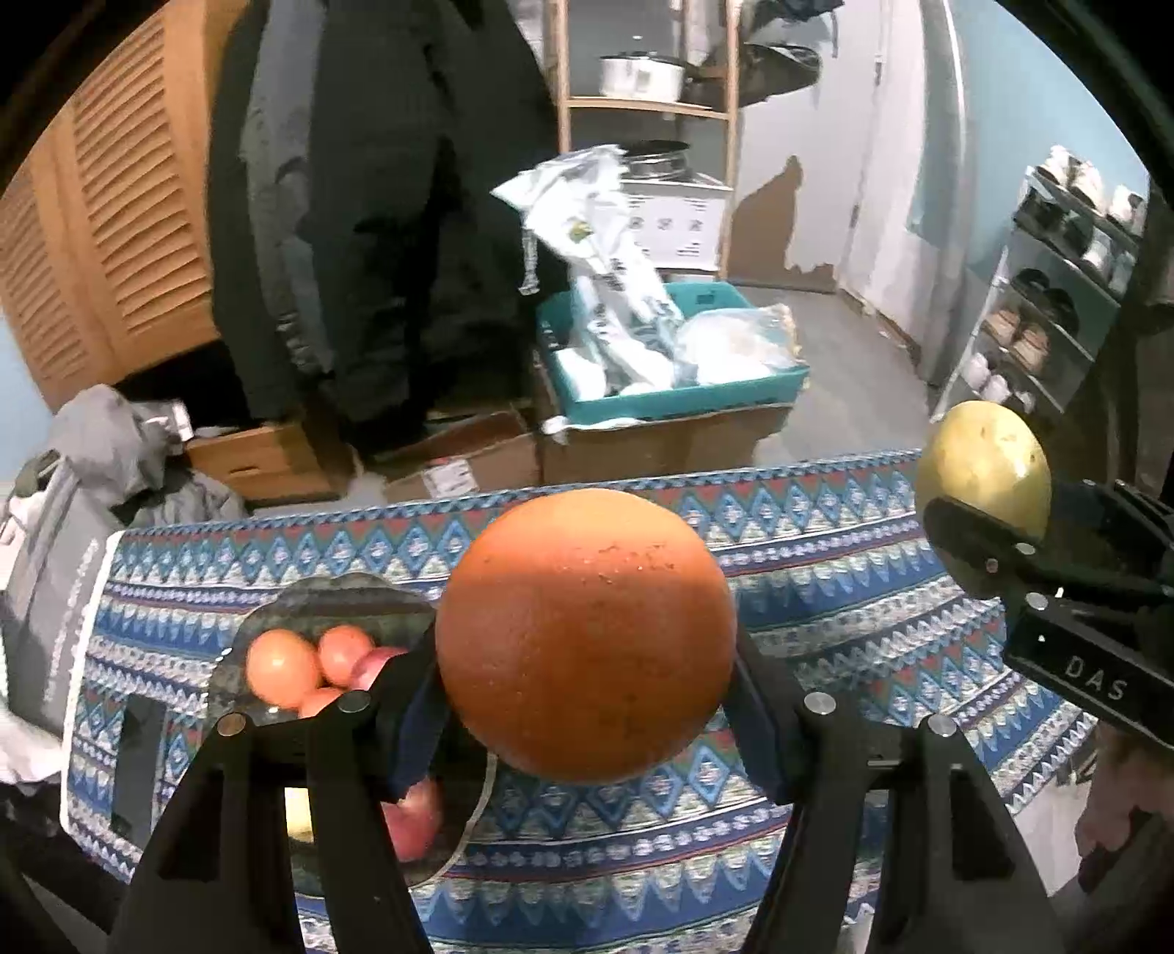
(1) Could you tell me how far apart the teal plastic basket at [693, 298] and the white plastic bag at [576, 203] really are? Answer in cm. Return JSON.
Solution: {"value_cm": 32.3}
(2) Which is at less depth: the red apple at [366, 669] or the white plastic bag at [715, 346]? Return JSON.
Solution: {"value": "red apple"}
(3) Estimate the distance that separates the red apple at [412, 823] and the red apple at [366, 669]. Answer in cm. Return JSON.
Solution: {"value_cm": 10.1}
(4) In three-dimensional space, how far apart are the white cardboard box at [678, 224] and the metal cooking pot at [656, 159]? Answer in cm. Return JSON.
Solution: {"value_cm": 17.0}
